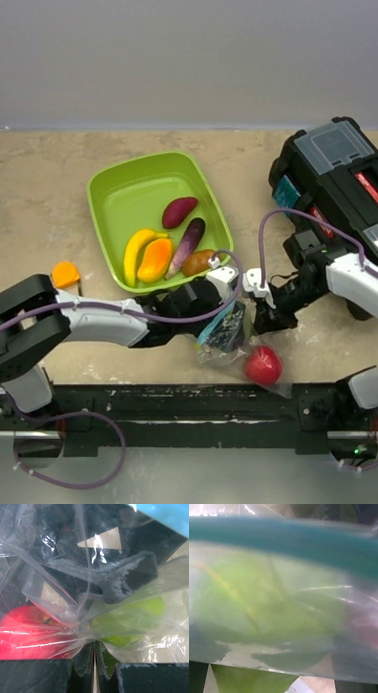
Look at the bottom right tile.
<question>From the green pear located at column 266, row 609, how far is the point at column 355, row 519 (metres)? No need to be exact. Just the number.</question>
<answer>0.08</answer>
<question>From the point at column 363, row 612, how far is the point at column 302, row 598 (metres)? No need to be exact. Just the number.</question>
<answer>0.03</answer>
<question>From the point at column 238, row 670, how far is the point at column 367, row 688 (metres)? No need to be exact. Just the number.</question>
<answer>0.07</answer>
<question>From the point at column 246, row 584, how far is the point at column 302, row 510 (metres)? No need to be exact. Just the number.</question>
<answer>0.06</answer>
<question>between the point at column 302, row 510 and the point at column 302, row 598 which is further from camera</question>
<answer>point at column 302, row 510</answer>
